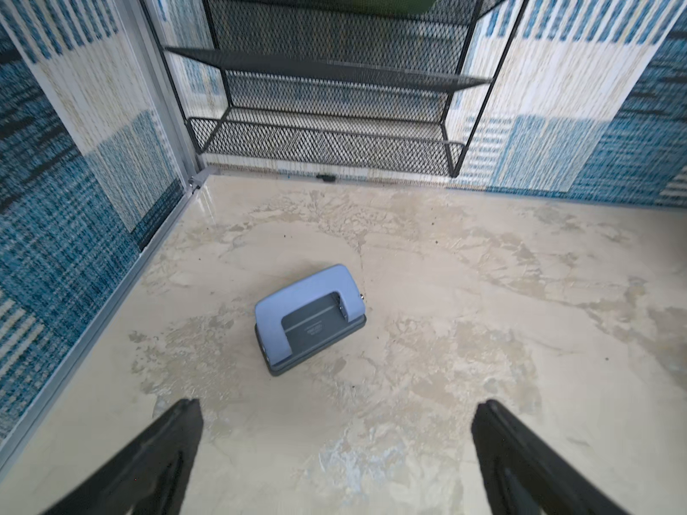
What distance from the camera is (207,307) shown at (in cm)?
30.5

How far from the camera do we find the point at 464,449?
0.754 ft

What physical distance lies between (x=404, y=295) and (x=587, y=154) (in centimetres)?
36.6

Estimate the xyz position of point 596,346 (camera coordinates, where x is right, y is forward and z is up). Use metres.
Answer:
(0.247, 0.288, -0.081)

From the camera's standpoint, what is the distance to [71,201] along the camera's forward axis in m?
0.30

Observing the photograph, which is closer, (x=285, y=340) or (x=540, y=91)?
(x=285, y=340)

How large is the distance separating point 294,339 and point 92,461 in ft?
0.55

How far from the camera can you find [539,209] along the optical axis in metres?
0.43

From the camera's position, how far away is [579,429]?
0.789 feet

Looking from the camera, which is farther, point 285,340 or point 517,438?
point 285,340

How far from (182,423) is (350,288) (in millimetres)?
196

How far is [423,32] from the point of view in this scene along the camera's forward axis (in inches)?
13.79

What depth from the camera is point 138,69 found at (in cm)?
38.0

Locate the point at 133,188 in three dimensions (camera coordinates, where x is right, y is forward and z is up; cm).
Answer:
(-28.8, 39.0, 8.9)

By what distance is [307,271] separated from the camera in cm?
33.9

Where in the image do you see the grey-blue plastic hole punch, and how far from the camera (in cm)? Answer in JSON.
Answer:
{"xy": [308, 318], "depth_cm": 28.4}

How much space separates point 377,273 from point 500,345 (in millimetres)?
141

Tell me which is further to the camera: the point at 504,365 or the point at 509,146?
the point at 509,146
